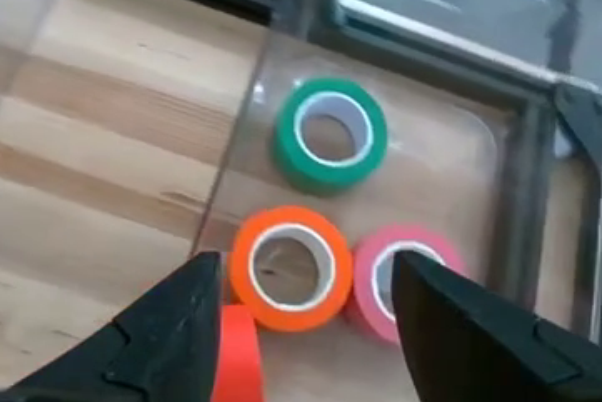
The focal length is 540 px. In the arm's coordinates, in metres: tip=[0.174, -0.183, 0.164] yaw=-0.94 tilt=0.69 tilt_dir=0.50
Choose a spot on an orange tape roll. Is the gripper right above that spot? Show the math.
Orange tape roll: pixel (295, 222)
Going straight down, the gripper lands at: (253, 318)
Offset right in the picture ≈ 0.022 m
Offset up in the picture ≈ 0.049 m
Picture right, in the arm's axes = (cos(yaw), sin(yaw)) = (cos(-0.94), sin(-0.94)) = (0.590, -0.808)
Picture up, in the arm's axes = (-sin(yaw), cos(yaw)) = (0.808, 0.590)
Move = offset right × picture right + offset up × picture up = 0.022 × (0.590, -0.808) + 0.049 × (0.808, 0.590) = (0.053, 0.011) m
Target = tip + move = (0.174, -0.183) + (0.053, 0.011) = (0.227, -0.172) m
Length of the move = √(0.053² + 0.011²) = 0.054 m
Lined up (within 0.02 m)? 0.054 ≥ 0.02, so no
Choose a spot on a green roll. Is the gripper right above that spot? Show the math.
Green roll: pixel (332, 97)
Going straight down, the gripper lands at: (253, 318)
Offset right in the picture ≈ 0.044 m
Offset up in the picture ≈ 0.120 m
Picture right, in the arm's axes = (cos(yaw), sin(yaw)) = (cos(-0.94), sin(-0.94)) = (0.590, -0.808)
Picture up, in the arm's axes = (-sin(yaw), cos(yaw)) = (0.808, 0.590)
Move = offset right × picture right + offset up × picture up = 0.044 × (0.590, -0.808) + 0.120 × (0.808, 0.590) = (0.123, 0.035) m
Target = tip + move = (0.174, -0.183) + (0.123, 0.035) = (0.297, -0.148) m
Length of the move = √(0.123² + 0.035²) = 0.128 m
Lined up (within 0.02 m)? 0.128 ≥ 0.02, so no
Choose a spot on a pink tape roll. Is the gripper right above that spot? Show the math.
Pink tape roll: pixel (399, 237)
Going straight down, the gripper lands at: (253, 318)
Offset right in the picture ≈ 0.078 m
Offset up in the picture ≈ 0.044 m
Picture right, in the arm's axes = (cos(yaw), sin(yaw)) = (cos(-0.94), sin(-0.94)) = (0.590, -0.808)
Picture up, in the arm's axes = (-sin(yaw), cos(yaw)) = (0.808, 0.590)
Move = offset right × picture right + offset up × picture up = 0.078 × (0.590, -0.808) + 0.044 × (0.808, 0.590) = (0.082, -0.037) m
Target = tip + move = (0.174, -0.183) + (0.082, -0.037) = (0.256, -0.220) m
Length of the move = √(0.082² + (-0.037)²) = 0.090 m
Lined up (within 0.02 m)? 0.090 ≥ 0.02, so no
